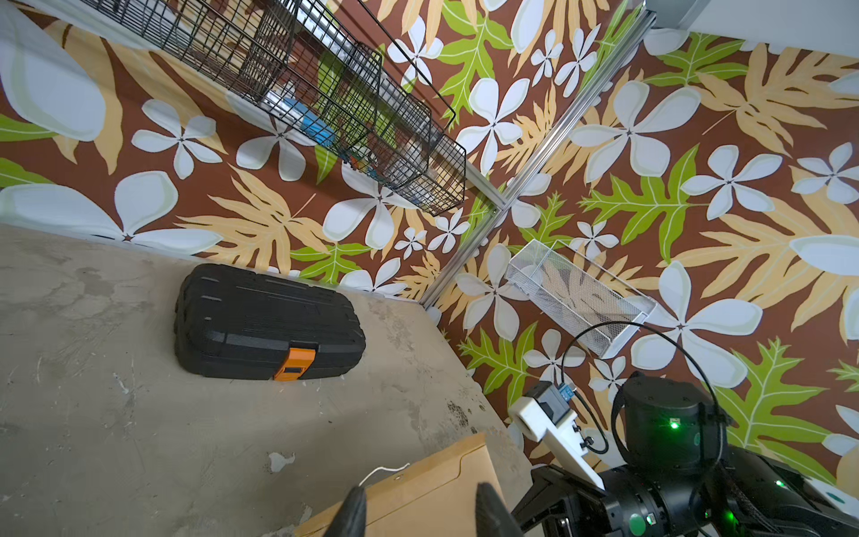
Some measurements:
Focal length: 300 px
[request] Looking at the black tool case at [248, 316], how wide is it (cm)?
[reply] Approx. 13.6cm
